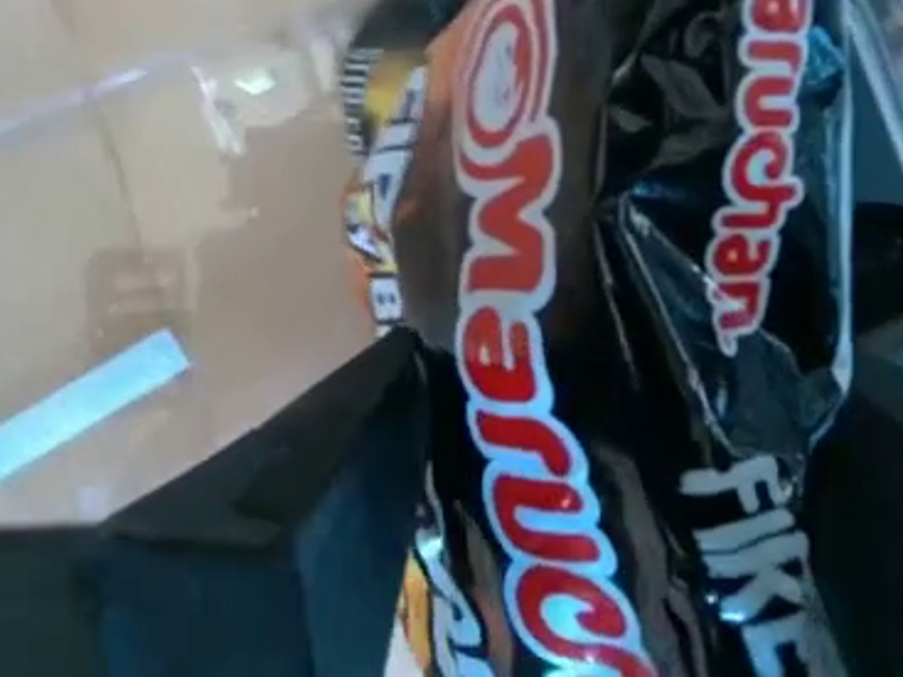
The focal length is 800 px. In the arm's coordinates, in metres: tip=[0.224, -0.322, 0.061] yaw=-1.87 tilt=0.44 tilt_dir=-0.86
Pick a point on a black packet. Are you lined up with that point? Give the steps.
Black packet: pixel (626, 259)
Where the gripper would land: (576, 370)
Offset right in the image ≈ -0.009 m (measured in the arm's xy plane; from this camera angle, the point appears right of the landing spot)
Offset up in the image ≈ 0.016 m
Image right, in the arm's axes = (cos(yaw), sin(yaw)) = (cos(-1.87), sin(-1.87)) = (-0.295, -0.956)
Image up, in the arm's axes = (-sin(yaw), cos(yaw)) = (0.956, -0.295)
Move = offset right × image right + offset up × image up = -0.009 × (-0.295, -0.956) + 0.016 × (0.956, -0.295) = (0.018, 0.004) m
Goal = tip + move = (0.224, -0.322) + (0.018, 0.004) = (0.242, -0.318) m
Length of the move = √(0.018² + 0.004²) = 0.018 m
Lined up (within 0.02 m)? 0.018 < 0.02, so yes
